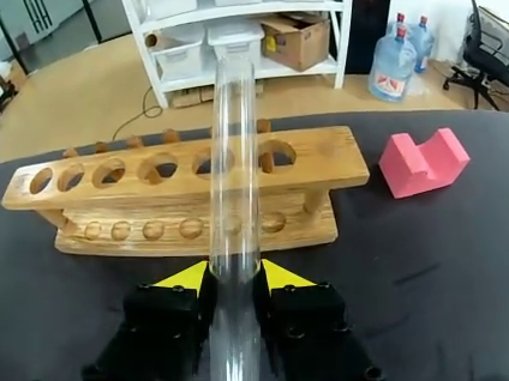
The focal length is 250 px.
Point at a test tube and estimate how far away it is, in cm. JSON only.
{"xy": [233, 338], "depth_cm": 8.3}
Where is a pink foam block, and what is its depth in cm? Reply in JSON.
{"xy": [436, 162], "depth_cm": 18.5}
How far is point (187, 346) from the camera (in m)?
0.06
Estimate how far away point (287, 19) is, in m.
1.27
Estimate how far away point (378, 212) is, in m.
0.19
